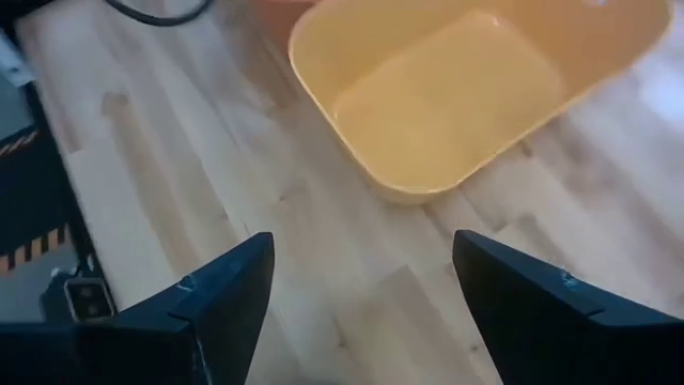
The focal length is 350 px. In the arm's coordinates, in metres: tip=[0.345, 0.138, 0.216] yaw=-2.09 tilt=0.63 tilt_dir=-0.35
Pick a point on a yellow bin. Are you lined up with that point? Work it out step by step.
Yellow bin: at (435, 76)
Spot straight below the gripper: (380, 272)
Offset right in the image ~ 0.067 m
Offset up in the image ~ 0.213 m
Image right, in the arm's axes = (cos(yaw), sin(yaw)) = (cos(-2.09), sin(-2.09)) = (-0.496, -0.868)
Image up, in the arm's axes = (-sin(yaw), cos(yaw)) = (0.868, -0.496)
Move = offset right * image right + offset up * image up = 0.067 * (-0.496, -0.868) + 0.213 * (0.868, -0.496) = (0.152, -0.164) m
Target = tip + move = (0.345, 0.138) + (0.152, -0.164) = (0.497, -0.026) m
Distance to move = sqrt(0.152**2 + (-0.164)**2) = 0.224 m
Lined up (within 0.02 m)? 0.224 >= 0.02, so no
